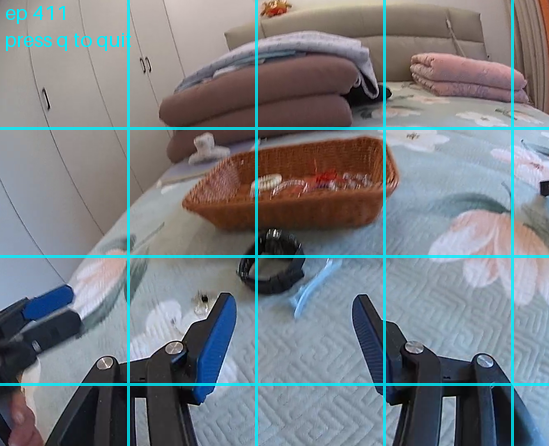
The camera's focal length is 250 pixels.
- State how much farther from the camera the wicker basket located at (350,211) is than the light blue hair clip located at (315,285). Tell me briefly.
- The gap is 1.5 in.
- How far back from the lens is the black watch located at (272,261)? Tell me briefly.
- The camera is 11.6 in from the black watch located at (272,261).
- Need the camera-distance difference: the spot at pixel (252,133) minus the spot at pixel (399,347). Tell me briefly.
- 25.5 in, approximately.
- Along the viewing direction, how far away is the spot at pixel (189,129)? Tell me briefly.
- Roughly 29.9 in.
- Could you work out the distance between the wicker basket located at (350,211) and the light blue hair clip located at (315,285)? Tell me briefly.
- They're about 3.8 in apart.
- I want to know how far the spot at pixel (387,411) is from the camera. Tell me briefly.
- Its depth is about 5.1 in.
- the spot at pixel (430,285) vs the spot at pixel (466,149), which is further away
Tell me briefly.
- The more distant is the spot at pixel (466,149).
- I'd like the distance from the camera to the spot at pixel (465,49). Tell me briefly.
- Approximately 41.2 in.
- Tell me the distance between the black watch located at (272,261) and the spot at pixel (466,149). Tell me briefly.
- About 18.8 in apart.
